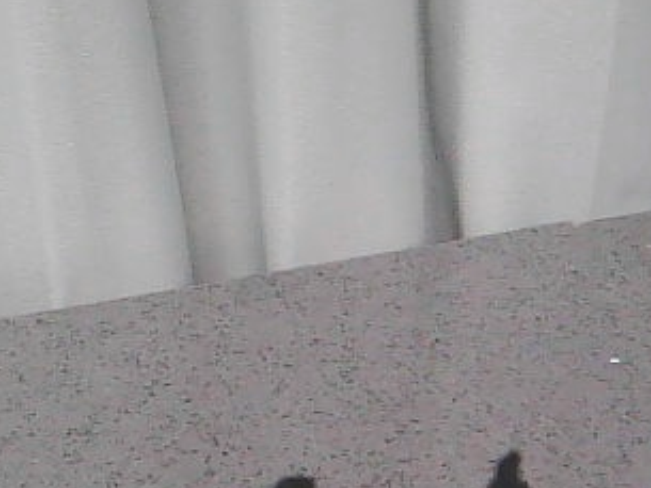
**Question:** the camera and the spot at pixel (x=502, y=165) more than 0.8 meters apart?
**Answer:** No

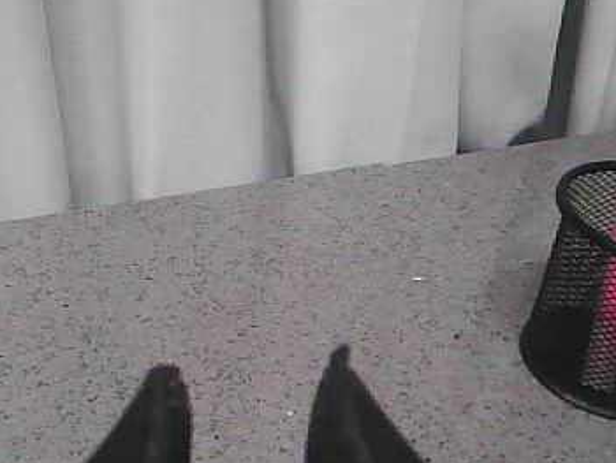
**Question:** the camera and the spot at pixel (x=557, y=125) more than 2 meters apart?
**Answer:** No

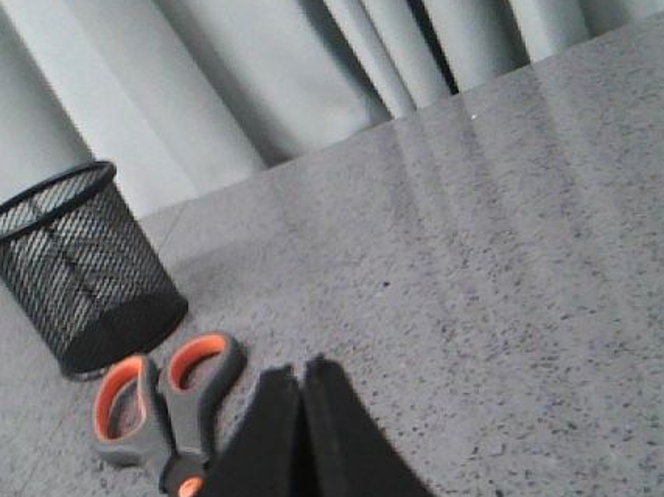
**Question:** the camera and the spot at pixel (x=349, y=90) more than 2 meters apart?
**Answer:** No

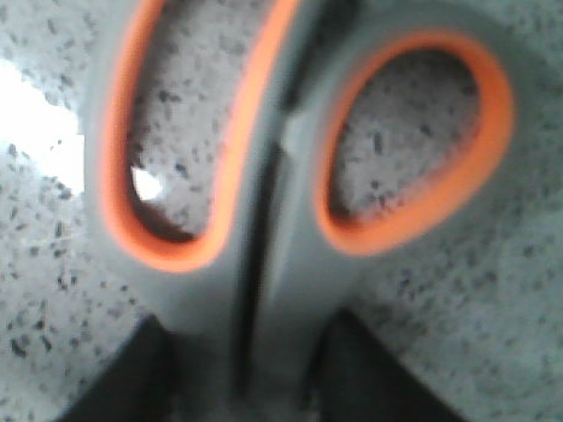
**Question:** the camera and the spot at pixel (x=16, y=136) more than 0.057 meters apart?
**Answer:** Yes

